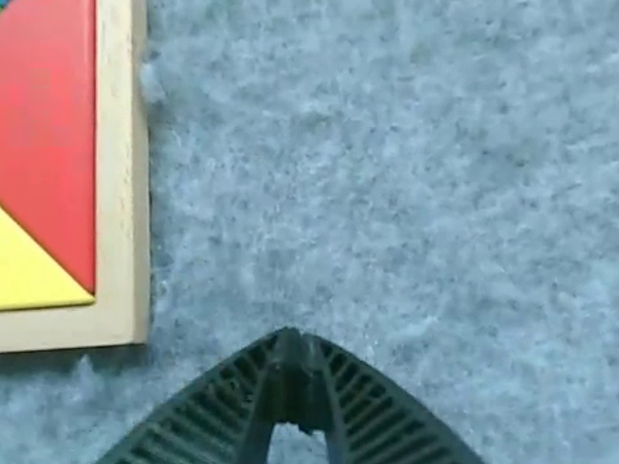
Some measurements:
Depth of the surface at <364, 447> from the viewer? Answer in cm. 9.1 cm
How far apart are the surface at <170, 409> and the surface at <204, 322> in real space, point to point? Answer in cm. 4.4 cm
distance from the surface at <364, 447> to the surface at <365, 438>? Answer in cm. 0.2 cm
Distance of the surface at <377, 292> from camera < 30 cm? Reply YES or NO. YES
